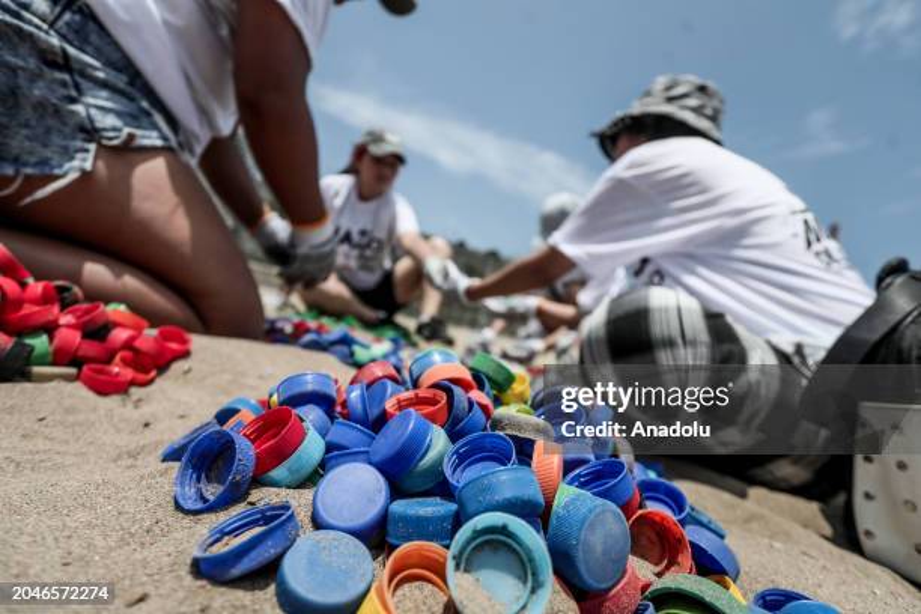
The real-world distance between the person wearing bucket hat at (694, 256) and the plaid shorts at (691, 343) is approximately 22.0 cm.
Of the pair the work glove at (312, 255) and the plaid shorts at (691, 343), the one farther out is the work glove.
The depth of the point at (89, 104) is 104.6 cm.
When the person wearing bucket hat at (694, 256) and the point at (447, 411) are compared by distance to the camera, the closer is the point at (447, 411).
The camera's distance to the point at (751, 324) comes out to 109.4 cm.
